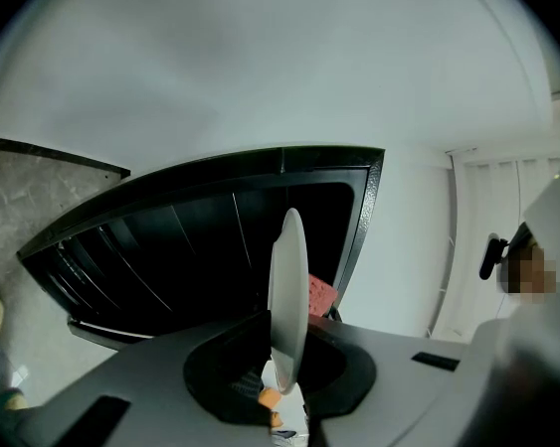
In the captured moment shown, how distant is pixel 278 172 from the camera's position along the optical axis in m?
0.127

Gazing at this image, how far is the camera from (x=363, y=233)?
0.176 meters

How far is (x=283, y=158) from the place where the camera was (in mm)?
122

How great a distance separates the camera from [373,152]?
0.421ft

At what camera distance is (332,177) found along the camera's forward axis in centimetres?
13.7

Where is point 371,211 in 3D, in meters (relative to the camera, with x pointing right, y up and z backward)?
(0.107, 0.016, -0.161)

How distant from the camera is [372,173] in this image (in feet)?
0.457

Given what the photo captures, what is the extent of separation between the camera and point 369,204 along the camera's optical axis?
0.156 meters

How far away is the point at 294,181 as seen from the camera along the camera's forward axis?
135mm

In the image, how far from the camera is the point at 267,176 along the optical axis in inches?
5.01
